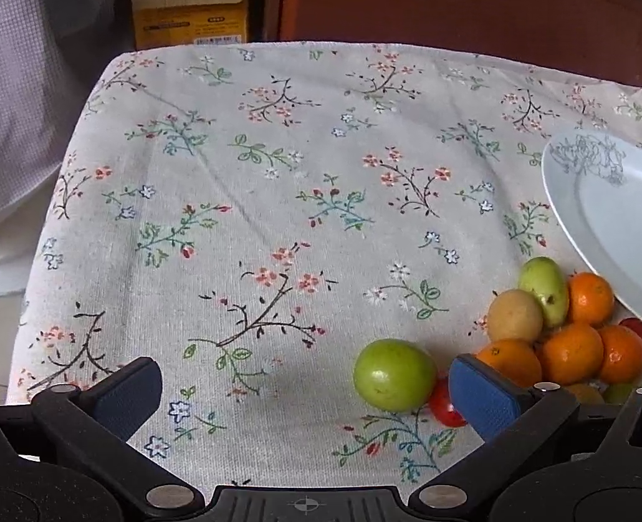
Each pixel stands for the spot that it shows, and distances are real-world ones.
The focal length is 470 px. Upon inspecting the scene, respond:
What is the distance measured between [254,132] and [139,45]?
0.918ft

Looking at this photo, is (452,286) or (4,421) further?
(452,286)

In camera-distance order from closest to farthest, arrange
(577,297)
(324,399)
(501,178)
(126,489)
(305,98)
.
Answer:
(126,489), (324,399), (577,297), (501,178), (305,98)

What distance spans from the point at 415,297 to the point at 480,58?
0.852 feet

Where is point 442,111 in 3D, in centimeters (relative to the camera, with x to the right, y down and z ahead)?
(9.0, -10.9, 32.1)

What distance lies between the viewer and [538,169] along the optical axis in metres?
0.299

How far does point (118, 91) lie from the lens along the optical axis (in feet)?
0.925

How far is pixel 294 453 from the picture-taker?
0.164 metres

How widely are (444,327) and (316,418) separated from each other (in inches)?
2.99

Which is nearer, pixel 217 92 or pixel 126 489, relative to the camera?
pixel 126 489

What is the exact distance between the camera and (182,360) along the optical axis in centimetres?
18.3

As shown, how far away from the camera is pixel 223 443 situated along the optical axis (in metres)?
0.163

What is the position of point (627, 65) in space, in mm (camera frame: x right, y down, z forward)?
(320, -200, 375)

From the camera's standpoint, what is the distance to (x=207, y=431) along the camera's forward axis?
165mm

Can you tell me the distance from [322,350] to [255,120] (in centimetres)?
16.3

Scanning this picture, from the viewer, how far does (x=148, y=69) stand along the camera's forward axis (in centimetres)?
29.8

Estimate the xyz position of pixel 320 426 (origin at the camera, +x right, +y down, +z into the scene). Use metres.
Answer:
(0.000, 0.064, 0.173)

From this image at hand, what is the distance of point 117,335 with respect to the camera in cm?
18.3

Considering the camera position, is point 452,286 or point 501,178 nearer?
point 452,286

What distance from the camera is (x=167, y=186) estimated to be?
0.241 m

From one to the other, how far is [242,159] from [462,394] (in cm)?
18.7

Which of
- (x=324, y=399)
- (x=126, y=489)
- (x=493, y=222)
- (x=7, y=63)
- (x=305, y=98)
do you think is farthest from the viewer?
(x=7, y=63)

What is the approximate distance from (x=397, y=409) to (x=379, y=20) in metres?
0.298
